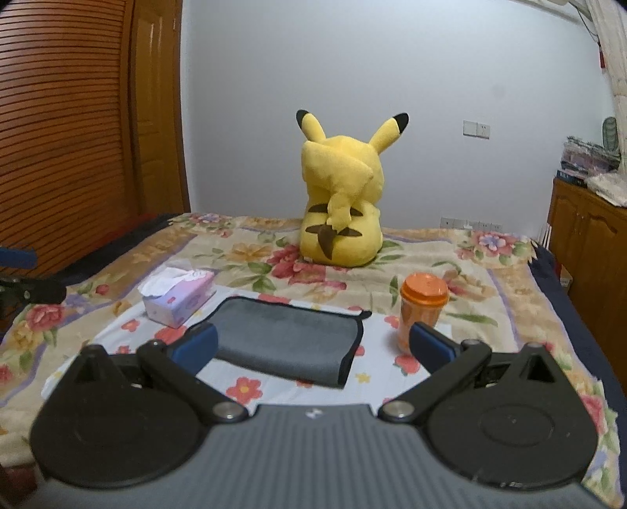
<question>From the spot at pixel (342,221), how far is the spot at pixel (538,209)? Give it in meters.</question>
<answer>approx. 1.557 meters</answer>
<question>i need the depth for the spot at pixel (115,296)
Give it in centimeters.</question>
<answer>approx. 62.7 centimeters</answer>
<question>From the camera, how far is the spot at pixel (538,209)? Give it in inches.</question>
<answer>approx. 57.1 inches</answer>
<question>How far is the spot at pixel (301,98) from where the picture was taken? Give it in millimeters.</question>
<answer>approx. 1581 millimeters</answer>
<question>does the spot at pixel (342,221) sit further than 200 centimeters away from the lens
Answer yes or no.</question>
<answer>no</answer>
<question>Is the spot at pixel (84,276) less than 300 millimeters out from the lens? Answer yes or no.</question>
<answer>no</answer>
